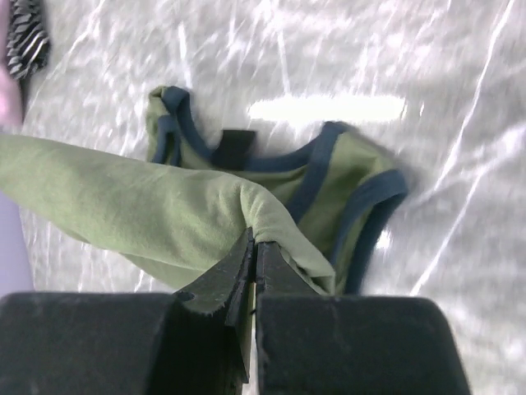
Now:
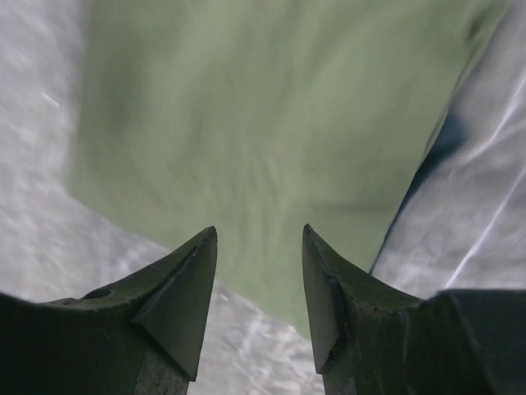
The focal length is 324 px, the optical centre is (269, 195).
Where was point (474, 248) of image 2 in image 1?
[425, 276]
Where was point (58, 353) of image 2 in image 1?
on the gripper
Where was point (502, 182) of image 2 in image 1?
[445, 223]
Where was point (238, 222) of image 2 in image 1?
hidden
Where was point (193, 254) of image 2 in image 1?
on the gripper
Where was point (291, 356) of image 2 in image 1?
hidden
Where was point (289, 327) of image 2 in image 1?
hidden
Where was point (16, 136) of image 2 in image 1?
hidden
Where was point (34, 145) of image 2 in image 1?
hidden
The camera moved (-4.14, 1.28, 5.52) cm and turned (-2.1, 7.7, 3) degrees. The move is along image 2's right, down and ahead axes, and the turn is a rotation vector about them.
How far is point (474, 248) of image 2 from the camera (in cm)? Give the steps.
In image 1: (425, 276)
Lens distortion: small
Without the rotation = (425, 276) rotated by (2.1, -7.7, -3) degrees = (377, 253)
Disparity in x = 377 - 474 = -97 px
Pixels from centre = 377 - 269 = 108 px
Depth = (focal length * move right - pixels from centre * move ahead) / disparity = (324 * (-4.14) - 108 * 5.52) / (-97) = (-1341.36 - 596.16) / (-97) = -1937.52 / (-97) = 20.0 cm
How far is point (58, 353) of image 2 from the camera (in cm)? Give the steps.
In image 1: it moves with the camera, so can't triangulate
Estimated depth ~ 4.5 cm
